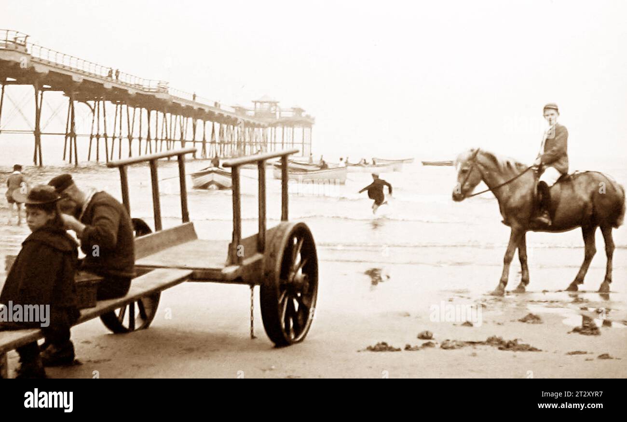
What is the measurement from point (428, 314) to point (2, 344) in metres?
3.74

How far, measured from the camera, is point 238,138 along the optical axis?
27.1 m

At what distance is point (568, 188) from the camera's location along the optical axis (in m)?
7.02

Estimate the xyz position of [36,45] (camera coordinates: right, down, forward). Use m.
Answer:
(-3.78, -2.26, 9.48)

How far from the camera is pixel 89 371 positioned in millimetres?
4051

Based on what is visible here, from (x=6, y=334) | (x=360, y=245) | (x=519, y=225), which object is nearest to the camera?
(x=6, y=334)

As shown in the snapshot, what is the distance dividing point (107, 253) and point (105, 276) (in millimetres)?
134

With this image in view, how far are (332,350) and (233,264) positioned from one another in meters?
0.96

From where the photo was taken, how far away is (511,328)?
5.39m

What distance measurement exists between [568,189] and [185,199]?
155 inches

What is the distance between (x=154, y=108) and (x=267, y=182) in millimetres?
8171

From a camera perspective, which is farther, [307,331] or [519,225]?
[519,225]

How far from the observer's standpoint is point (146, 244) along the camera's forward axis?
4.88 m

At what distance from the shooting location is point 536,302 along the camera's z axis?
647 centimetres

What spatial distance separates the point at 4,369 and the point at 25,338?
13.1 inches

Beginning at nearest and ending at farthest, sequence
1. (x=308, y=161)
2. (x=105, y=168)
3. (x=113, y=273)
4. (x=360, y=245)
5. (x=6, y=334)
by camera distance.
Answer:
(x=6, y=334) → (x=113, y=273) → (x=360, y=245) → (x=105, y=168) → (x=308, y=161)

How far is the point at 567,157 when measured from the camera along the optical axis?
7082mm

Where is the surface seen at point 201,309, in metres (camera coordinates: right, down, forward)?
(-0.96, 0.85, 5.95)

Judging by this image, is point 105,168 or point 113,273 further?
point 105,168

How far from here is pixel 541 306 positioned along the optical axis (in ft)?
20.6

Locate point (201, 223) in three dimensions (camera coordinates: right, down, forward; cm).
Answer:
(-238, 26, 1477)

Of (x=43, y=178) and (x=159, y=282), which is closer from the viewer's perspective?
(x=159, y=282)

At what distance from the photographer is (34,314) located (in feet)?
10.9
